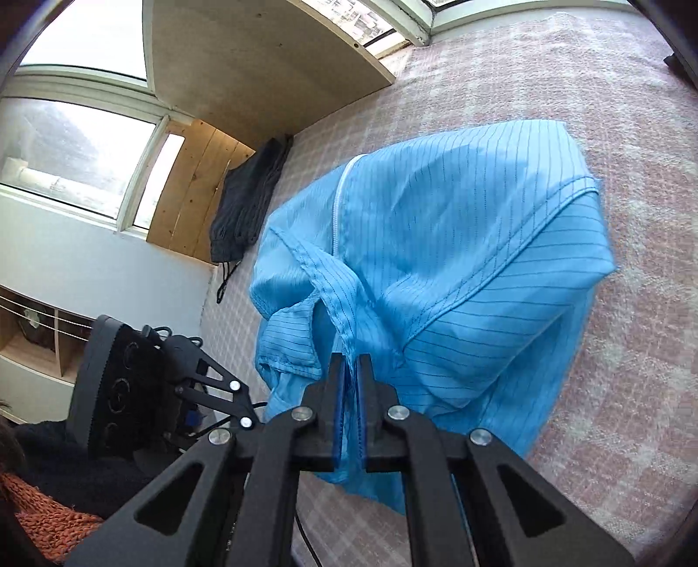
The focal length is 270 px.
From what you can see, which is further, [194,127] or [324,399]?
[194,127]

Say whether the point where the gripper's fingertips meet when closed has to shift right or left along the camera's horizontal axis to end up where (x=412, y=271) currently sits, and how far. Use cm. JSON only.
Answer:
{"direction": "right", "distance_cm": 2.9}

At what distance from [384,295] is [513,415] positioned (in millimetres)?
86

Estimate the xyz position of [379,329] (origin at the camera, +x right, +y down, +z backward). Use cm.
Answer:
(1.5, 1.8, -12.3)

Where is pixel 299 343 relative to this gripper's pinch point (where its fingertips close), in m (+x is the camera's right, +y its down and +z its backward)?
(-0.032, -0.003, -0.036)

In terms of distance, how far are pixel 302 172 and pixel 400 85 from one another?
0.660ft

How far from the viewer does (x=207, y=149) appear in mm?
643

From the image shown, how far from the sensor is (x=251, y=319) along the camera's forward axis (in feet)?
1.253

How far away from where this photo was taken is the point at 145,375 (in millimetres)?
150

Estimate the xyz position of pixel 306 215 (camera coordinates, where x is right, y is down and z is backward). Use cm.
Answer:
(-3.3, -5.9, -20.2)

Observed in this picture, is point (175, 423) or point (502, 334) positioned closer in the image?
point (502, 334)

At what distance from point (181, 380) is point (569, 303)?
226 mm

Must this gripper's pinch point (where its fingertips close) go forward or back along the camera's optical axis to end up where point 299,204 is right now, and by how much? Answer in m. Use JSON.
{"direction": "forward", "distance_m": 0.083}

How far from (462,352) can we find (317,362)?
9.1 centimetres

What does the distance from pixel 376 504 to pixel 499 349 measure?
5.60 inches

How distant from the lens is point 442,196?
102mm

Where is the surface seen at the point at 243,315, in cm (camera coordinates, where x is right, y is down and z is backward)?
(-17.5, 4.3, -41.9)

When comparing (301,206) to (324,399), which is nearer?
(324,399)

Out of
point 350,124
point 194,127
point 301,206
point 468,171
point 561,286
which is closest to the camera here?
point 561,286

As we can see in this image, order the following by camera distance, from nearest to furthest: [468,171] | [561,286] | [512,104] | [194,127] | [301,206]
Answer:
1. [561,286]
2. [468,171]
3. [512,104]
4. [301,206]
5. [194,127]

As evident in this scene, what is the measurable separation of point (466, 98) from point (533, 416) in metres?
0.230

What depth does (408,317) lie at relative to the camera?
110 millimetres

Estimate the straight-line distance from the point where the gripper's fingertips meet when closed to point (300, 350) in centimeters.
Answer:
4.7

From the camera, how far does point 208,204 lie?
692mm

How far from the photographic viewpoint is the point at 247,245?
1.654 feet

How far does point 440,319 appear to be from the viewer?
95mm

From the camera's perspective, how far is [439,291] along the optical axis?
9.8 cm
